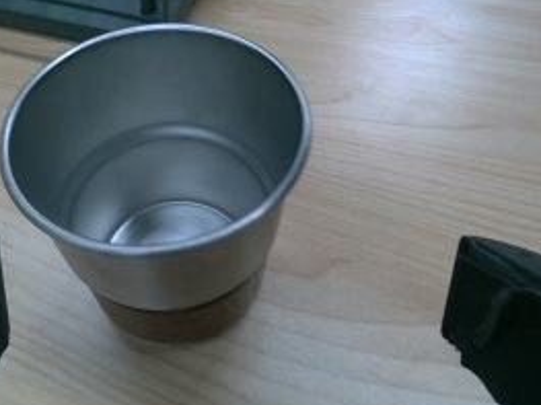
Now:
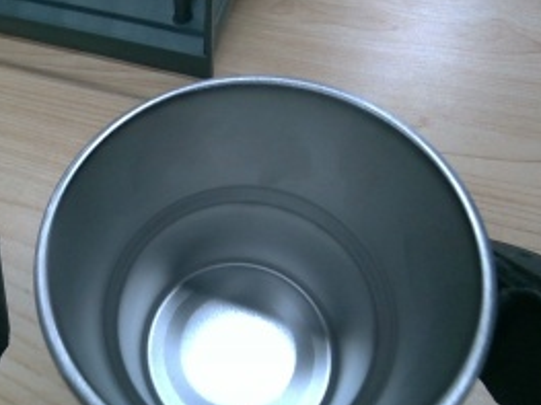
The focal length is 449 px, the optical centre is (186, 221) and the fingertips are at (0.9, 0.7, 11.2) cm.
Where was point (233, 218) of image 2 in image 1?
[171, 156]
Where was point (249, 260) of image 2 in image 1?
[188, 198]
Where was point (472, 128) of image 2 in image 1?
[387, 101]
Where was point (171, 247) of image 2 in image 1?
[124, 180]
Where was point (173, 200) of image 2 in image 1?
[120, 130]
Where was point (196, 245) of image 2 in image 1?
[144, 182]
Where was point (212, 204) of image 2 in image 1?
[153, 140]
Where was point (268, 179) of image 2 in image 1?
[192, 115]
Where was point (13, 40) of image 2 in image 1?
[6, 30]
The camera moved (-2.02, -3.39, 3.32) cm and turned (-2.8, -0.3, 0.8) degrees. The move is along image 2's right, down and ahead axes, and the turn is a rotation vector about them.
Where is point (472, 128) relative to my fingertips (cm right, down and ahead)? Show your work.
Match in image 1: (387, 101)
Lens distortion: small
With the camera's turn undone = (387, 101) rotated by (2.8, 0.3, -0.8) degrees = (391, 74)
Shift in x = 391 - 472 = -81 px
Pixels from centre = 391 - 186 = 205 px
Depth = (focal length * move right - pixels from centre * move ahead) / shift = (449 * (-2.02) - 205 * 3.32) / (-81) = (-906.98 - 680.6) / (-81) = -1587.58 / (-81) = 19.6 cm
Right of the camera = (x - centre x) * depth / focal length = (472 - 186) * 19.6 / 449 = 12.5 cm
Down from the camera = (y - centre y) * depth / focal length = (128 - 221) * 19.6 / 449 = -4.1 cm
Offset = (right, down, depth) - fingertips = (12.5, -4.1, 19.6) - (0.9, 0.7, 11.2) = (11.6, -4.8, 8.4) cm
Between the fingers? no
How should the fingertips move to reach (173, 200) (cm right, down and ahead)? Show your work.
Match in image 1: (120, 130)
Lens distortion: small
With the camera's turn undone = (120, 130) rotated by (2.8, 0.3, -0.8) degrees = (120, 108)
Shift in y = 108 - 200 = -92 px
Pixels from centre = 108 - 221 = -113 px
Depth = (focal length * move down - pixels from centre * move ahead) / shift = (449 * (-3.39) - (-113) * 3.32) / (-92) = (-1522.11 - (-375.16)) / (-92) = -1146.95 / (-92) = 12.5 cm
Right of the camera = (x - centre x) * depth / focal length = (173 - 186) * 12.5 / 449 = -0.4 cm
Down from the camera = (y - centre y) * depth / focal length = (200 - 221) * 12.5 / 449 = -0.6 cm
Offset = (right, down, depth) - fingertips = (-0.4, -0.6, 12.5) - (0.9, 0.7, 11.2) = (-1.3, -1.3, 1.3) cm
Between the fingers? maybe
